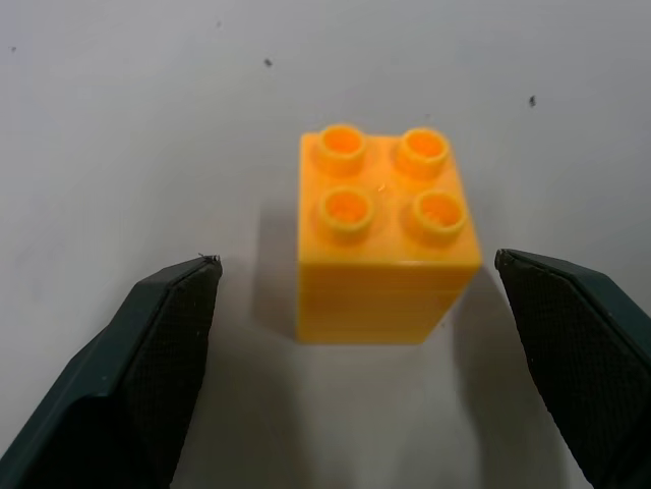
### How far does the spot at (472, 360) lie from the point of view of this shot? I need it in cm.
Roughly 9.5 centimeters.

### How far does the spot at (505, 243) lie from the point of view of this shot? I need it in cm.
Roughly 10.8 centimeters.

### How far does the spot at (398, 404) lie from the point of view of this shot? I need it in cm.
Roughly 9.0 centimeters.

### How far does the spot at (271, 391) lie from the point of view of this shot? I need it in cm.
Roughly 8.9 centimeters.

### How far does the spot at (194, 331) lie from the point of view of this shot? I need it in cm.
Roughly 7.9 centimeters.

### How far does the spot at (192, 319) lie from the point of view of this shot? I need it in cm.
Roughly 7.9 centimeters.

